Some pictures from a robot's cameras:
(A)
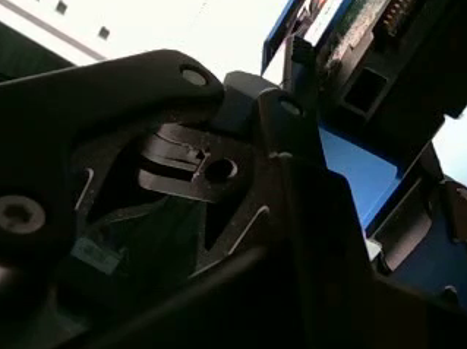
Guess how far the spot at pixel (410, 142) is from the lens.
roughly 13.5cm
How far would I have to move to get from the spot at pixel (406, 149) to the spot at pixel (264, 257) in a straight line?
roughly 6.5cm
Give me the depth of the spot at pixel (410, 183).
roughly 14.2cm
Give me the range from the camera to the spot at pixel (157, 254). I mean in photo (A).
roughly 177.7cm
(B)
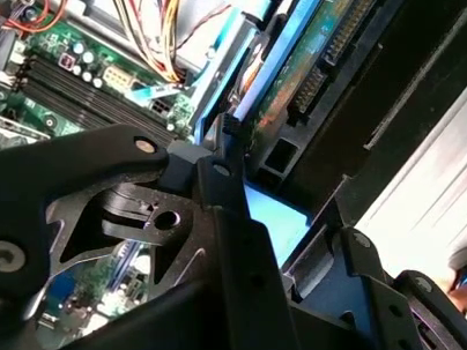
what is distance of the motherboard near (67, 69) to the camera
roughly 36.4cm
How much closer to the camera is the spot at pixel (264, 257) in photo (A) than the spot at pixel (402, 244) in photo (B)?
34.8cm
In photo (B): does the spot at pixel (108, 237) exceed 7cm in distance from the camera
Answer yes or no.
yes
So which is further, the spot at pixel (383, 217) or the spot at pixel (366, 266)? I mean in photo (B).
the spot at pixel (383, 217)
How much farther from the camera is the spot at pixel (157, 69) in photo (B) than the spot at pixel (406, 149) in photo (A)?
14.9cm
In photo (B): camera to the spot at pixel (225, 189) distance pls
roughly 10.9cm
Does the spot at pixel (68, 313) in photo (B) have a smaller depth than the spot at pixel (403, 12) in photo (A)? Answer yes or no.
no
